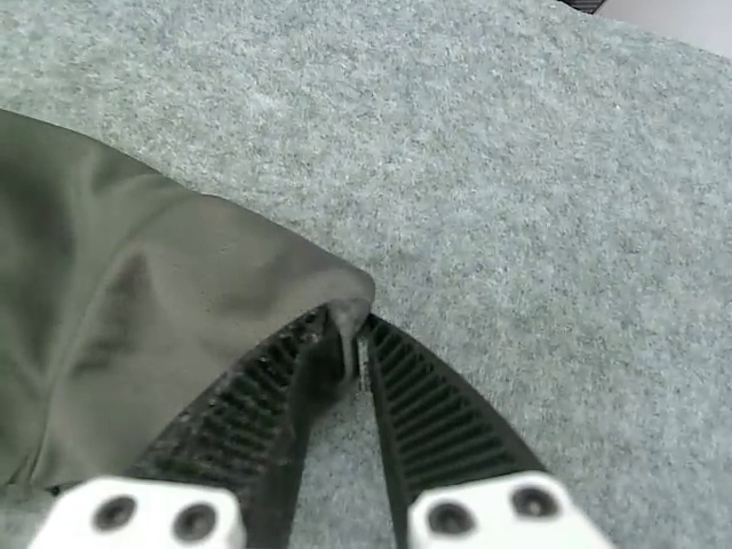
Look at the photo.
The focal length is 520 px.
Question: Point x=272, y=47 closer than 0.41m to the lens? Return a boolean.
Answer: true

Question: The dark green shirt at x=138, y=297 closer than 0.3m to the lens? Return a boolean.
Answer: true

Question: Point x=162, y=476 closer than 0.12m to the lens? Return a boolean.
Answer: true

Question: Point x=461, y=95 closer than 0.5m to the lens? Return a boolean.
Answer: true

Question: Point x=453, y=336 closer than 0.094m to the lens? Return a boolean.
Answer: false

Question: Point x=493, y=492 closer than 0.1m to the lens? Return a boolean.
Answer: true

